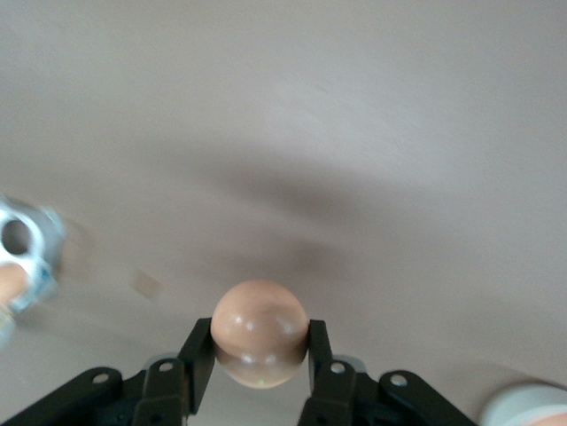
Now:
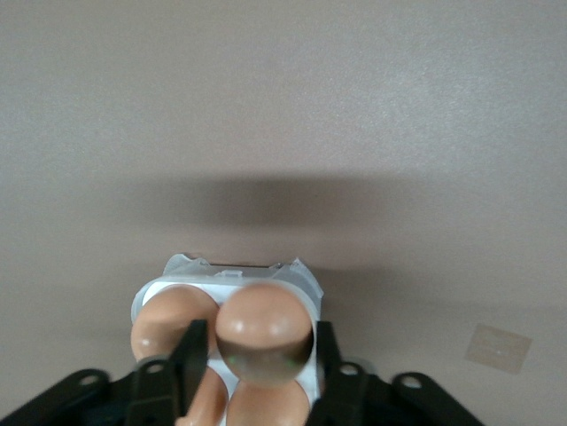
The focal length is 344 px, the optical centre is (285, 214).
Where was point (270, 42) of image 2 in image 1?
[60, 90]
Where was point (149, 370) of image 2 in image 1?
on the gripper
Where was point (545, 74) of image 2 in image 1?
[184, 154]
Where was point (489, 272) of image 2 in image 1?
[147, 245]
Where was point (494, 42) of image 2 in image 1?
[165, 131]
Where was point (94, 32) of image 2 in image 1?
out of view
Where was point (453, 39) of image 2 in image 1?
[147, 122]
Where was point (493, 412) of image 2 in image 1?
[139, 319]
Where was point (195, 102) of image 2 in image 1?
[14, 107]
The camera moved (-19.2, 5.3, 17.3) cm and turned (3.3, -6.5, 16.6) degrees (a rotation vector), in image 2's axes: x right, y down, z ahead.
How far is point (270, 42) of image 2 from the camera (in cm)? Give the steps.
In image 1: (60, 90)
Lens distortion: small
Corrected for the turn = (60, 90) rotated by (-3.3, 6.5, -16.6) degrees = (94, 177)
Disparity in x = 94 − 270 = -176 px
Pixels from centre = 94 − 285 = -191 px
Depth = (focal length × move right − pixels from centre × move ahead) / disparity = (344 × (-19.2) − (-191) × 17.3) / (-176) = (-6604.8 − (-3304.3)) / (-176) = -3300.5 / (-176) = 18.8 cm
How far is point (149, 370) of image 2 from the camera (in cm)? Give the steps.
In image 1: it moves with the camera, so can't triangulate
Depth ≈ 11.4 cm
